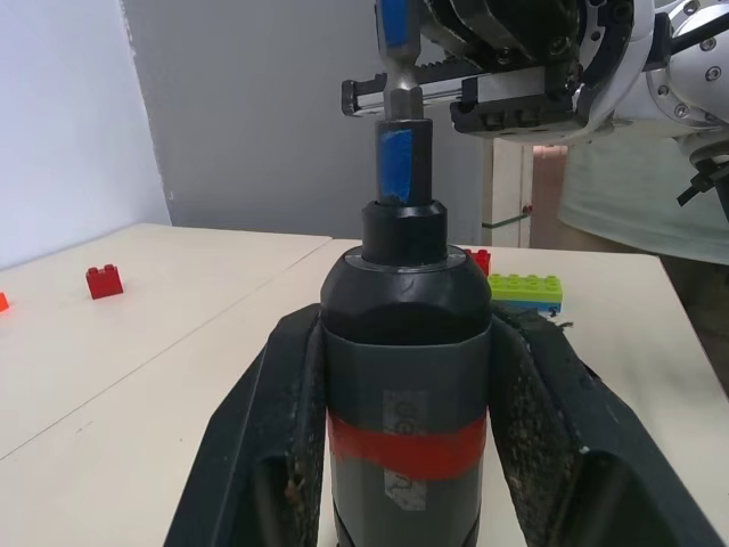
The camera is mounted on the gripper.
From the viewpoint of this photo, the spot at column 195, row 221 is eighty-one centimetres away.
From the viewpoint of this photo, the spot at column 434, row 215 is eight centimetres away.
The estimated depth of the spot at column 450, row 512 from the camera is nine centimetres.
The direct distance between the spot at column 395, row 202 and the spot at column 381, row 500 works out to six centimetres.
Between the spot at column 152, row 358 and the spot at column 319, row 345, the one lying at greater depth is the spot at column 152, row 358.
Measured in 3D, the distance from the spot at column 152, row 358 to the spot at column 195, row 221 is forty-nine centimetres.
